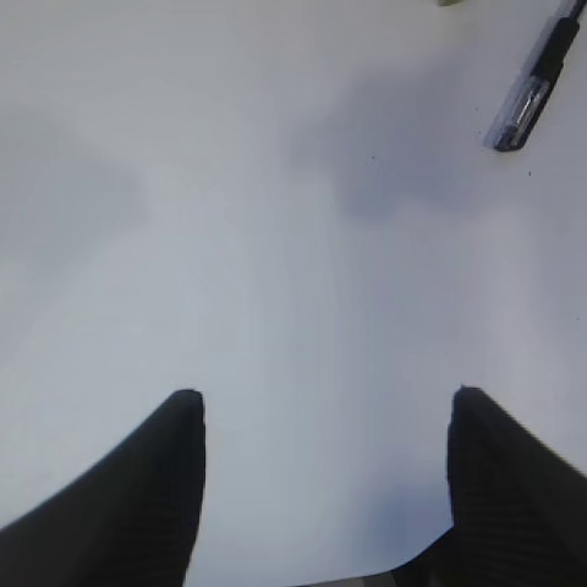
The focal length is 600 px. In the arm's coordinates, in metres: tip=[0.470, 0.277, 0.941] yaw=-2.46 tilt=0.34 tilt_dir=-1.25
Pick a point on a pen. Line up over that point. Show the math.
Pen: pixel (535, 86)
Where the gripper would land: (279, 323)
Error right in the image ≈ 0.119 m
Error up in the image ≈ 0.112 m
Image right, in the arm's axes = (cos(yaw), sin(yaw)) = (cos(-2.46), sin(-2.46)) = (-0.777, -0.630)
Image up, in the arm's axes = (-sin(yaw), cos(yaw)) = (0.630, -0.777)
Move = error right · image right + error up · image up = 0.119 · (-0.777, -0.630) + 0.112 · (0.630, -0.777) = (-0.022, -0.162) m
New position = tip + move = (0.470, 0.277) + (-0.022, -0.162) = (0.448, 0.115) m
Distance to move = √((-0.022)² + (-0.162)²) = 0.163 m
Lined up before the move (within 0.02 m)? 0.163 ≥ 0.02, so no
